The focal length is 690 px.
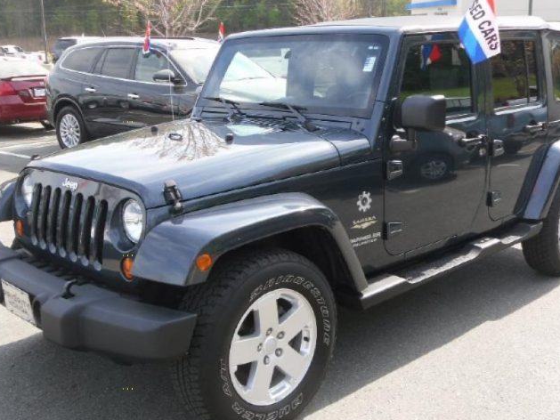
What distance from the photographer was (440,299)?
490 centimetres

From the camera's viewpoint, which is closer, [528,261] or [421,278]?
[421,278]

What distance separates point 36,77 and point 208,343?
11.8 metres

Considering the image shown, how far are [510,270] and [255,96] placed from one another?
2.63 metres

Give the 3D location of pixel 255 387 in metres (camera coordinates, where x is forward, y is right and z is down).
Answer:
(3.17, -0.11, 0.82)

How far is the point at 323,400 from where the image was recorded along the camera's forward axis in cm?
357

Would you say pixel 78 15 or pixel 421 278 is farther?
pixel 78 15

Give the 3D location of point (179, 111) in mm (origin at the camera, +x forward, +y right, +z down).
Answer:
(9555, -1387, -1358)

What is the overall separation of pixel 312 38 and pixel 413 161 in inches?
38.6

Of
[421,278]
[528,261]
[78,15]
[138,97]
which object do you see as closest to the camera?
[421,278]

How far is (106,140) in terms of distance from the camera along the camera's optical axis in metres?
4.14

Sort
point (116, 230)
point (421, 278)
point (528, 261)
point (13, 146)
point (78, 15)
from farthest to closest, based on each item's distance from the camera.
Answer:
point (78, 15)
point (13, 146)
point (528, 261)
point (421, 278)
point (116, 230)

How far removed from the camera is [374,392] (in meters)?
3.62

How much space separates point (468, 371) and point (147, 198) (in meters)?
2.06

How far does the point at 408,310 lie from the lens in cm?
471

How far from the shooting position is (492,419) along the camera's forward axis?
3.34 metres

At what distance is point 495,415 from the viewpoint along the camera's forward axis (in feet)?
11.1

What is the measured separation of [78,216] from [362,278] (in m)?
1.46

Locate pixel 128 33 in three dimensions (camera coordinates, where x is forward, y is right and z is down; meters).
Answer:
(44.19, -9.63, -11.26)

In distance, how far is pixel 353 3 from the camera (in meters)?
41.2

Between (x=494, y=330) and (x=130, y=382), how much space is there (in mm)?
2266

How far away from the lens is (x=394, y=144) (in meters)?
3.76

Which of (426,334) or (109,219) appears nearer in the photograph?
(109,219)
